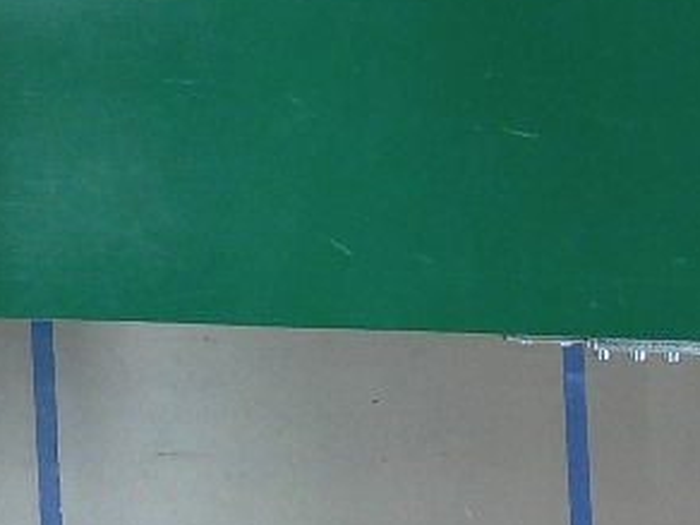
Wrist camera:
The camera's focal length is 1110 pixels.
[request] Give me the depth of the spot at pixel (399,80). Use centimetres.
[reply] Approximately 44.4 centimetres.
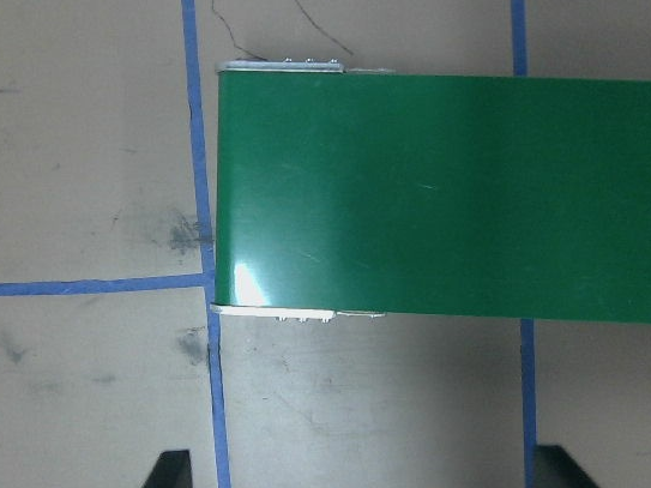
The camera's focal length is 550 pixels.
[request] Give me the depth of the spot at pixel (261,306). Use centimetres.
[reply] Approximately 35.8 centimetres.
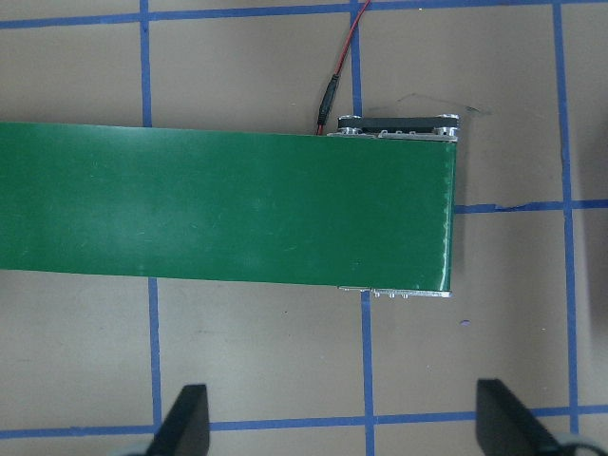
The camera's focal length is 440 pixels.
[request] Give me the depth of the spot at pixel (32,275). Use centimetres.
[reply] Approximately 50.8 centimetres.
